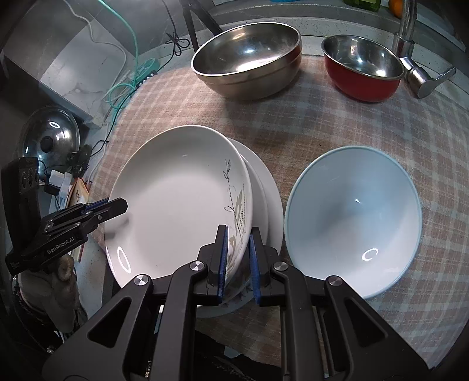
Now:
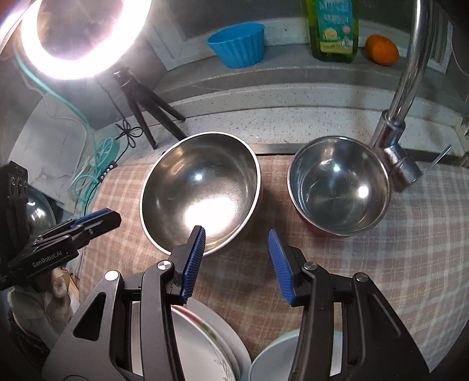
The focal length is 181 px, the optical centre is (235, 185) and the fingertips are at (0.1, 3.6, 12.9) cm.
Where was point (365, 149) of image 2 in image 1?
[382, 48]
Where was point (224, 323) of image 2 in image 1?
[261, 165]
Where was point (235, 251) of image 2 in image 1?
[273, 106]
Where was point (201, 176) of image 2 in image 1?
[251, 50]
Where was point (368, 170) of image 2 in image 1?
[384, 63]
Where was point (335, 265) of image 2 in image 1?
[368, 129]
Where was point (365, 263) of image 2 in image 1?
[394, 136]
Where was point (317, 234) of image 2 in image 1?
[348, 101]
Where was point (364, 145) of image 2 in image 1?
[382, 45]
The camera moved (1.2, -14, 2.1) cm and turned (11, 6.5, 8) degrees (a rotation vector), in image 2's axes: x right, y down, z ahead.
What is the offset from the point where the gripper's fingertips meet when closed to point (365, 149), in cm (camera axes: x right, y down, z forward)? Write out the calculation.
Match in image 1: (382, 48)
Lens distortion: too large to triangulate
Estimated depth ≈ 15.6 cm
Right of the camera ≈ 14.0 cm
Down from the camera ≈ -3.9 cm
Offset = (right, down, depth) - fingertips = (14.0, -3.9, 15.6) - (0.1, 3.6, 12.9) = (13.9, -7.5, 2.7) cm
Between the fingers? no
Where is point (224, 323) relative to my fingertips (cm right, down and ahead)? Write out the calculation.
Match in image 1: (261, 165)
Lens distortion: too large to triangulate
Estimated depth ≈ 15.1 cm
Right of the camera ≈ -1.2 cm
Down from the camera ≈ 14.7 cm
Offset = (right, down, depth) - fingertips = (-1.2, 14.7, 15.1) - (0.1, 3.6, 12.9) = (-1.3, 11.1, 2.2) cm
Between the fingers? no
